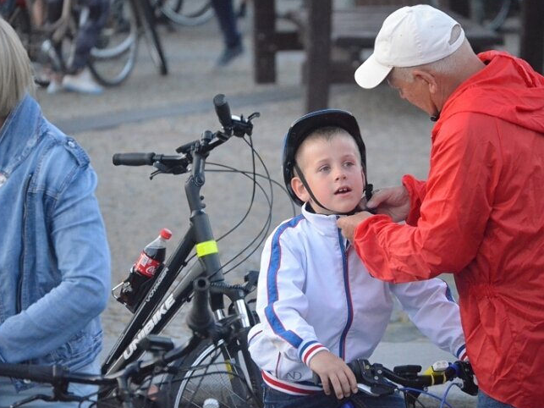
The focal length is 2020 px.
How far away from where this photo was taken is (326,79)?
16793 millimetres

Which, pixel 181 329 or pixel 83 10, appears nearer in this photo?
pixel 181 329

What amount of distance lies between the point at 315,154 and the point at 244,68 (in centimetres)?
1734

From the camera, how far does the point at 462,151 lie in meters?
4.96

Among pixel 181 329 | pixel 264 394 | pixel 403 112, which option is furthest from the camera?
pixel 403 112

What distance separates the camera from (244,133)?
6.41 m

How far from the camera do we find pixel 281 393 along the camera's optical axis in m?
5.84

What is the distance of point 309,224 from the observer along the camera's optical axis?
5765mm

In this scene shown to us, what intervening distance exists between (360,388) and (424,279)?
0.38 metres

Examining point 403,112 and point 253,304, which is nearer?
point 253,304

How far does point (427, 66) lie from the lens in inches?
208

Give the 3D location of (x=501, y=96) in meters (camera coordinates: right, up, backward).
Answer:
(0.58, 0.27, -5.13)

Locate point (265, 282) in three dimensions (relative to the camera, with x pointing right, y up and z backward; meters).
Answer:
(-0.02, -0.22, -5.56)

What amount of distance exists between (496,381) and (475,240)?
1.39ft

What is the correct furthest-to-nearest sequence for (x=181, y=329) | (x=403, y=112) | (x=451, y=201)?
(x=403, y=112), (x=181, y=329), (x=451, y=201)

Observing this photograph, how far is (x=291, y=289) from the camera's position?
5.46m

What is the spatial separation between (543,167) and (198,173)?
155cm

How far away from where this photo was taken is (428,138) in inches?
656

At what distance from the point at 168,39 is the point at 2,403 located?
859 inches

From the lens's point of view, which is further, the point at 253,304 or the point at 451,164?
the point at 253,304

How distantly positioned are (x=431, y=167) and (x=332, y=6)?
1132 cm

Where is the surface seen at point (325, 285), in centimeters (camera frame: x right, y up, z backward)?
(15, -23, -565)

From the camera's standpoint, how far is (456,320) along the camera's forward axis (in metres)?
5.87
